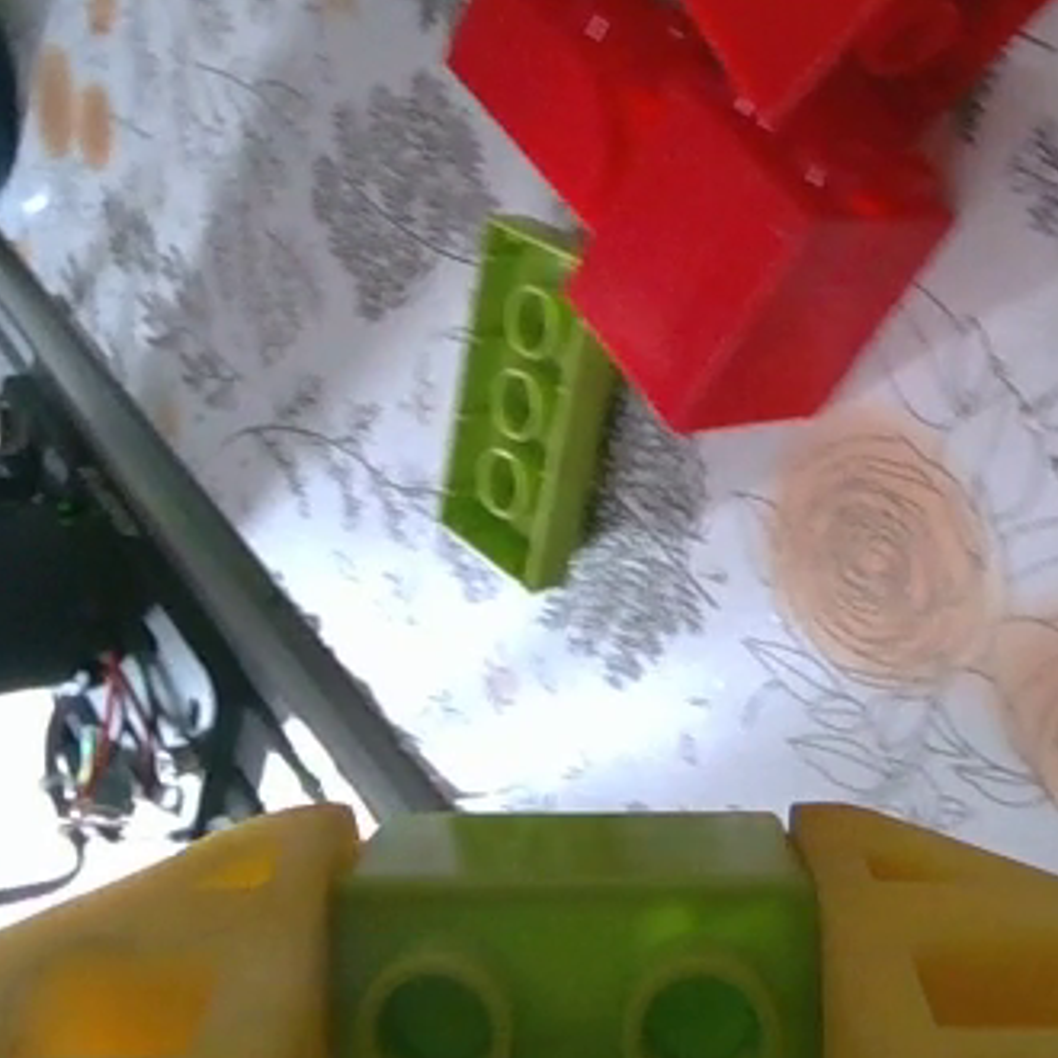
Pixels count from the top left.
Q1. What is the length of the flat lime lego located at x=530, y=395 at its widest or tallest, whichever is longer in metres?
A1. ~0.065 metres

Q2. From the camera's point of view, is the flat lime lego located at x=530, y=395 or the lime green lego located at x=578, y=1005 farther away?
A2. the flat lime lego

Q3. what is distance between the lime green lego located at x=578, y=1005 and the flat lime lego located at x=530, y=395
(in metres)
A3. ~0.169 metres

